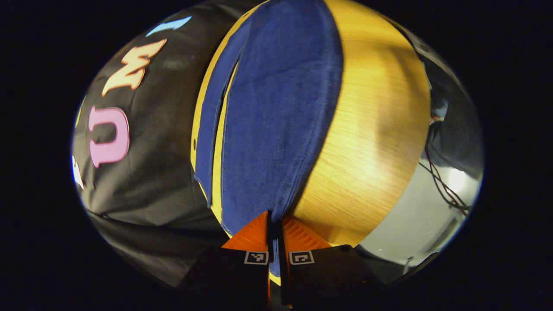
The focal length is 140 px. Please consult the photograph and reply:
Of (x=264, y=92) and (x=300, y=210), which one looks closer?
(x=300, y=210)

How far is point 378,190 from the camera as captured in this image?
2.84 inches

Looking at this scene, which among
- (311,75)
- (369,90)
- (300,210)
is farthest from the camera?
(300,210)

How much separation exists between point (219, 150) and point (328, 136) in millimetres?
229

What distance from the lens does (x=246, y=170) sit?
18.0 centimetres

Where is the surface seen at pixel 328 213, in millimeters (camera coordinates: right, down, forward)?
(43, 52, 101)

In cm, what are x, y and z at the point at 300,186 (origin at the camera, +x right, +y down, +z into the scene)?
(2.2, 2.9, 12.0)

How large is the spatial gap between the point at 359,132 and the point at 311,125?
0.039 m

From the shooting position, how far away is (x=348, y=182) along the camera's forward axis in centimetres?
8.9

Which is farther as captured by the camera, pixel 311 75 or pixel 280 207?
pixel 280 207

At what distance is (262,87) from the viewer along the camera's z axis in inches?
5.82

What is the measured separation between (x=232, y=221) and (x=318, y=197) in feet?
0.655

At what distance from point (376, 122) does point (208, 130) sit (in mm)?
347

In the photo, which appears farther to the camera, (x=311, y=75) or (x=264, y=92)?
(x=264, y=92)

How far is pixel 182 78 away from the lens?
0.430m

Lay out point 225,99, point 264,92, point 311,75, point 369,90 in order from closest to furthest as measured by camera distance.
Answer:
point 369,90 < point 311,75 < point 264,92 < point 225,99

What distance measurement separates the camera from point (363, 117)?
3.04 inches

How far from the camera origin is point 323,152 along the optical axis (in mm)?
103

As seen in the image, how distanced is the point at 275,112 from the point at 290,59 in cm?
7.1

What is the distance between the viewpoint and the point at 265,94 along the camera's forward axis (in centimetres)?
14.4

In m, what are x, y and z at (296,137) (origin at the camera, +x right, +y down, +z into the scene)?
(0.017, -0.021, 0.117)

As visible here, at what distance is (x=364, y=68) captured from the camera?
0.219ft

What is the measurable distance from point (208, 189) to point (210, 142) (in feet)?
0.510
